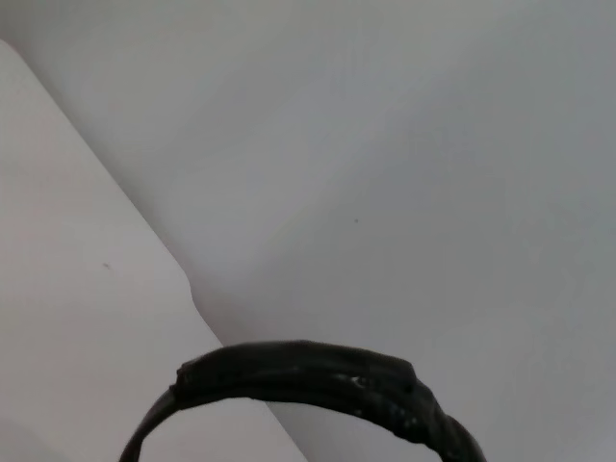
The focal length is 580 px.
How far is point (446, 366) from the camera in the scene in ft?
1.523

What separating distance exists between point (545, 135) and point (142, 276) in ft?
1.153

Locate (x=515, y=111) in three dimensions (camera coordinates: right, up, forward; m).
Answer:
(0.157, 0.095, 0.460)

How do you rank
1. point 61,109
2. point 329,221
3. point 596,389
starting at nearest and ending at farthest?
point 596,389 → point 329,221 → point 61,109

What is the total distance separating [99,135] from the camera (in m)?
0.668

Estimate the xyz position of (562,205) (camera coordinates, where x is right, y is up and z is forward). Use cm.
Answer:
(18.4, 2.0, 43.7)

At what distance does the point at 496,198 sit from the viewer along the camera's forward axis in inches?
18.09

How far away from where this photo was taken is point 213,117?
23.47 inches

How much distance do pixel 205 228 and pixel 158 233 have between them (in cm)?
6.0

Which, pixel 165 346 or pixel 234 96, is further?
pixel 234 96

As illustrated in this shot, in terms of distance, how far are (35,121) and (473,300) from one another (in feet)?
1.545

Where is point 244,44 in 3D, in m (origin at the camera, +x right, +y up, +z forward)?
(-0.070, 0.188, 0.587)

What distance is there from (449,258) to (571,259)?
0.293 feet

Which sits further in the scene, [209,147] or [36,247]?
[209,147]

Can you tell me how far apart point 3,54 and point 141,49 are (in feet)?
0.606

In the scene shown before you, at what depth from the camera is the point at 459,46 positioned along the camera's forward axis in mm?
486

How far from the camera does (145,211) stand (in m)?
0.623

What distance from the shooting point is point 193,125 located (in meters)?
0.606

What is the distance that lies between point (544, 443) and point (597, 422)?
0.131ft

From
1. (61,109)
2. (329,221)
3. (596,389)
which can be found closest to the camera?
(596,389)

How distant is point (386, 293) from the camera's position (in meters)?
0.493

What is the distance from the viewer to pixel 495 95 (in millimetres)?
468

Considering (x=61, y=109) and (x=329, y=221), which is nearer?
(x=329, y=221)
